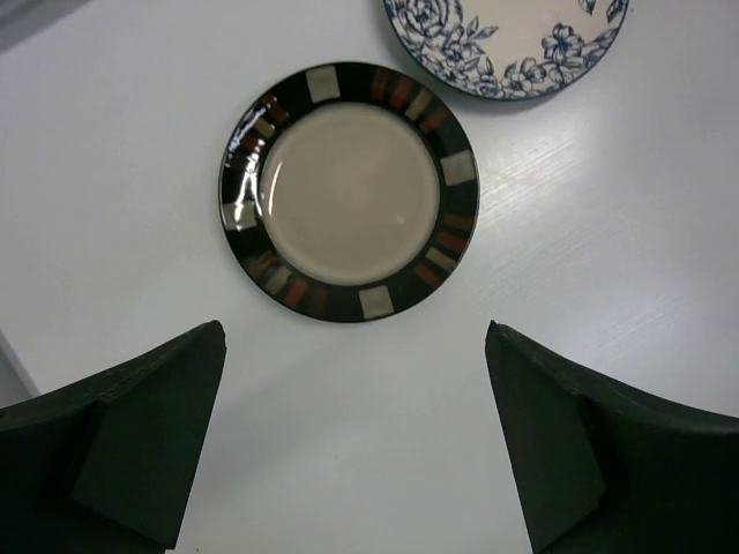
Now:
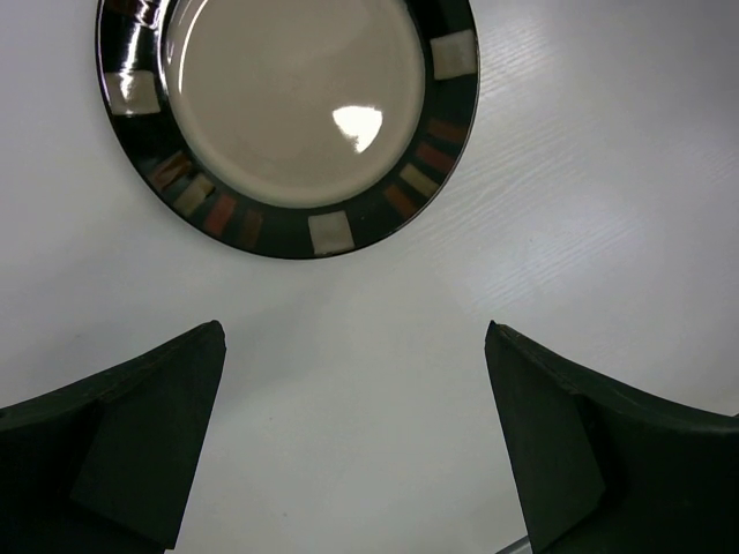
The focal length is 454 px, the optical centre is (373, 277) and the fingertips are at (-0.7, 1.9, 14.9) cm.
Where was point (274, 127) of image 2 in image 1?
[332, 229]
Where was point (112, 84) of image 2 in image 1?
[228, 211]
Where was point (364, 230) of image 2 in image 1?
[401, 298]
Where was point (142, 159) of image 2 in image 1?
[244, 257]
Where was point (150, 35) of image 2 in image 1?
[250, 178]
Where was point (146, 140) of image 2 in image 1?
[246, 244]
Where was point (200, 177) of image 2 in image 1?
[282, 267]
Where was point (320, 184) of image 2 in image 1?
[366, 267]
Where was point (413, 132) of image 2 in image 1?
[434, 224]
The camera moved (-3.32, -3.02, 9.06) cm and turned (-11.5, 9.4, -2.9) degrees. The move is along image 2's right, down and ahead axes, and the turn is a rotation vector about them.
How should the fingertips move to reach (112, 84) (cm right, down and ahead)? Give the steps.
Match in image 1: (228, 211)
Lens distortion: small, but the point shifts too little to triangulate reliably
Estimated depth ~ 25.4 cm
Right of the camera ~ -14.8 cm
Down from the camera ~ -10.9 cm
Offset = (right, down, depth) - fingertips = (-14.8, -10.9, 25.4) - (-0.7, 1.9, 14.9) = (-14.1, -12.8, 10.5) cm
Between the fingers? no
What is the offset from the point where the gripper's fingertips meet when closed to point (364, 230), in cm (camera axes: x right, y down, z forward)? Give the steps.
Match in image 1: (401, 298)
Lens distortion: small
With the camera's turn undone = (401, 298) rotated by (11.5, -9.4, 2.9) degrees = (327, 206)
Disparity in x = 327 - 364 = -37 px
Pixels from centre = 327 - 373 = -46 px
Depth = (focal length * move right - pixels from centre * move ahead) / disparity = (454 * (-3.32) - (-46) * 9.06) / (-37) = (-1507.28 - (-416.76)) / (-37) = -1090.52 / (-37) = 29.5 cm
Right of the camera = (x - centre x) * depth / focal length = (364 - 373) * 29.5 / 454 = -0.6 cm
Down from the camera = (y - centre y) * depth / focal length = (230 - 277) * 29.5 / 454 = -3.1 cm
Offset = (right, down, depth) - fingertips = (-0.6, -3.1, 29.5) - (-0.7, 1.9, 14.9) = (0.1, -5.0, 14.6) cm
Between the fingers? no
